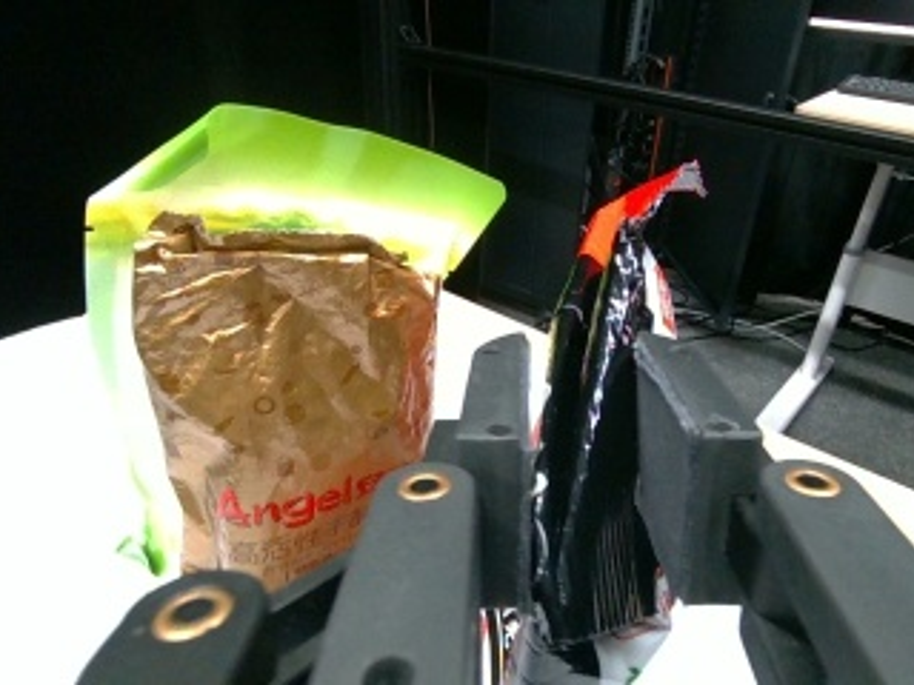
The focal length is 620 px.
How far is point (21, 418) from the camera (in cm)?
36.7
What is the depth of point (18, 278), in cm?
98.2
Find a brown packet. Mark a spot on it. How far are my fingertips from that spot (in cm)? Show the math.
Where the fingertips would meet: at (576, 378), depth ≈ 11.2 cm
Brown packet: at (287, 318), depth ≈ 16.7 cm
Forward = object depth - fingertip depth = 16.7 - 11.2 = 5.5 cm
Right of the fingertips ≈ -7.4 cm
Down from the fingertips ≈ -1.3 cm
Total distance = √(forward² + right² + down²) = √(5.5² + (-7.4)² + (-1.3)²) = 9.3 cm
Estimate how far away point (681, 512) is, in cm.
8.0
